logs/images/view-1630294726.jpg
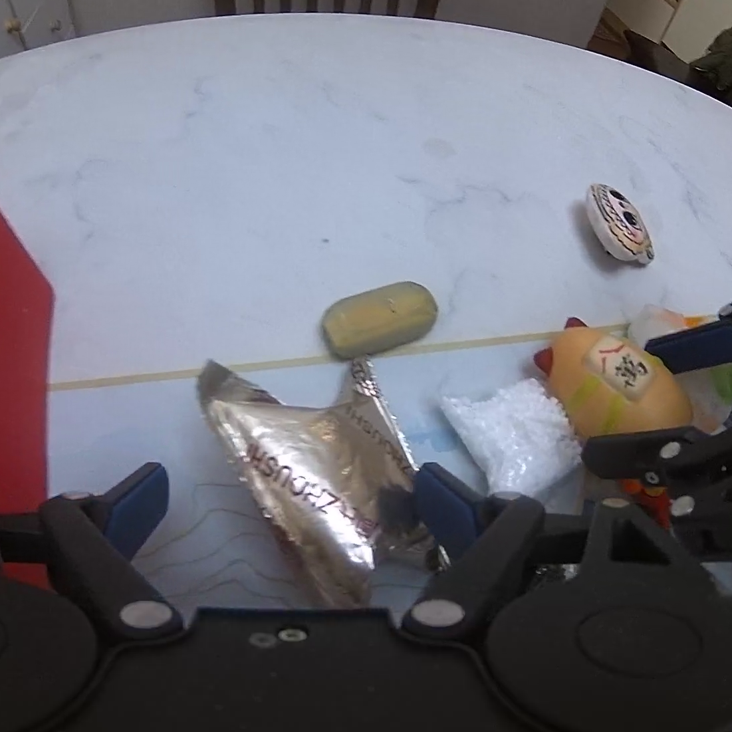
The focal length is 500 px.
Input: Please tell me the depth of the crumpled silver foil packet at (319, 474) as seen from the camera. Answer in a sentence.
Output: The distance from the camera to the crumpled silver foil packet at (319, 474) is 14.3 centimeters.
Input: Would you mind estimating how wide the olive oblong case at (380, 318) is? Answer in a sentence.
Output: The olive oblong case at (380, 318) has a width of 2.8 centimeters.
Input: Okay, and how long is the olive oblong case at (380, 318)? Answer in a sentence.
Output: From one end to the other, the olive oblong case at (380, 318) is roughly 5.4 centimeters.
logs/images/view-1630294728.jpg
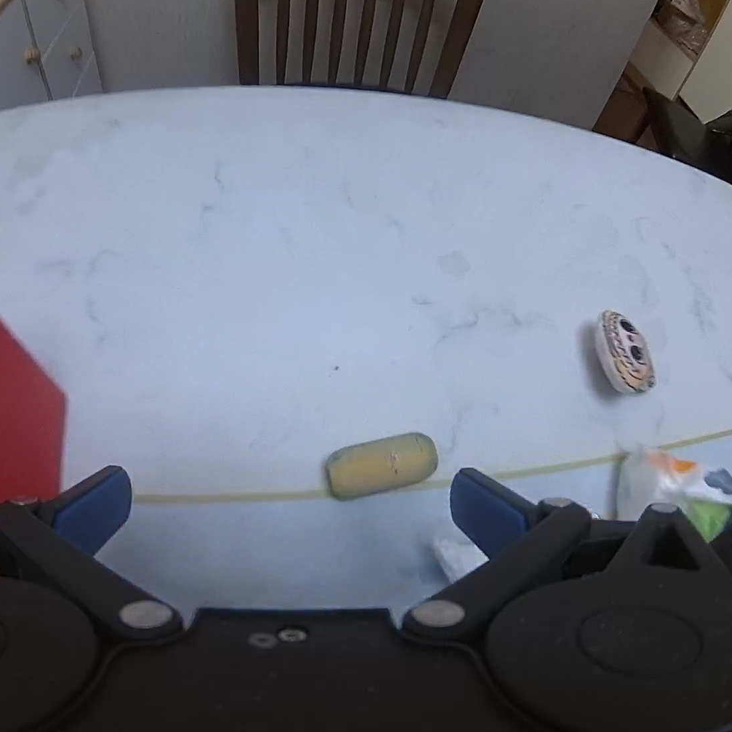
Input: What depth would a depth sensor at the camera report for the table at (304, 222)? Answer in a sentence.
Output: The distance from the camera to the table at (304, 222) is 30.0 centimeters.
